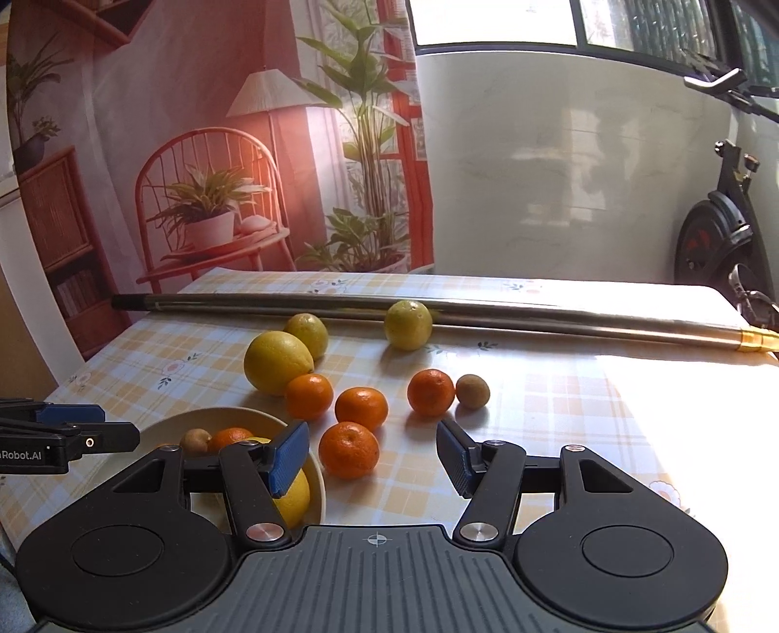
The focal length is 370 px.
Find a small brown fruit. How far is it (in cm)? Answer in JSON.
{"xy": [472, 390], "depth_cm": 26.4}
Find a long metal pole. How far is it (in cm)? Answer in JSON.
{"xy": [496, 315], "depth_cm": 35.1}
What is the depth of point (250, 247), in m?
0.967
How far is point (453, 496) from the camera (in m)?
0.211
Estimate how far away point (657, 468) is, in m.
0.185
